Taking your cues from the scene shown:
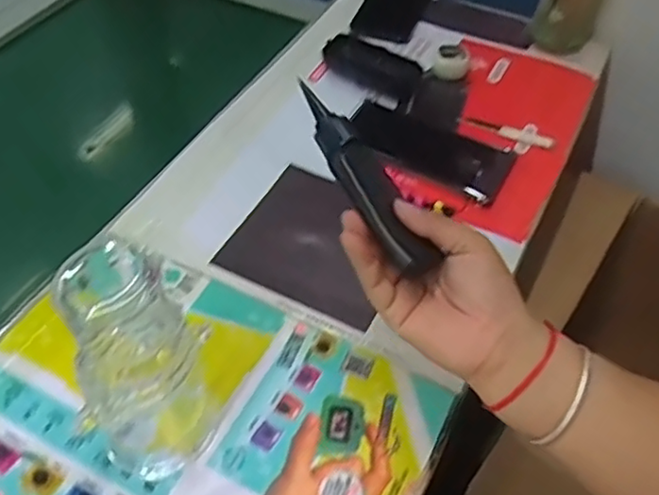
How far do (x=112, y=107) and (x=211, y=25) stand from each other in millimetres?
194

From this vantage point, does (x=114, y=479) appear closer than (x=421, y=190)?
Yes

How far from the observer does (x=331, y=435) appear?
1.496ft

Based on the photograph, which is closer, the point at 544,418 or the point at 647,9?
the point at 544,418

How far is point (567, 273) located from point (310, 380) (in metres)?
0.51

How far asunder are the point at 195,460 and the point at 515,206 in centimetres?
37.1

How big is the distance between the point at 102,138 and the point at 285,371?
63.2 centimetres

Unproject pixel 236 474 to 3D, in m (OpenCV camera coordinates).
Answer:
(-0.063, 0.153, 0.435)

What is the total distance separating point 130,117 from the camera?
979 mm

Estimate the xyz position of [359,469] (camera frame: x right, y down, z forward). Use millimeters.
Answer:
(20, 151, 437)

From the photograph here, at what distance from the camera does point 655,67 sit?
0.70m

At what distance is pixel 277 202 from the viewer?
622mm

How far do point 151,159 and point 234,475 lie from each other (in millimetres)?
678

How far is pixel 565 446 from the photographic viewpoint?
383mm

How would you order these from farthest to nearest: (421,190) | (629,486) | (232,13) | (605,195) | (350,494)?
1. (232,13)
2. (605,195)
3. (421,190)
4. (350,494)
5. (629,486)

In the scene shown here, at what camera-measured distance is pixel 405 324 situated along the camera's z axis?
0.39 m

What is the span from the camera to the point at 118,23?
0.91m

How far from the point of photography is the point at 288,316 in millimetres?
514

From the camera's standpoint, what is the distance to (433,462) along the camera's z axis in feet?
1.47

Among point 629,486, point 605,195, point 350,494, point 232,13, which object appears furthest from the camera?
point 232,13

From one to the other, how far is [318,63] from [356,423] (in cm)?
40.9

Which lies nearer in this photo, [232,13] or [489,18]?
[489,18]

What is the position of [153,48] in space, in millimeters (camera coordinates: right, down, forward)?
(-255, -288, 935)
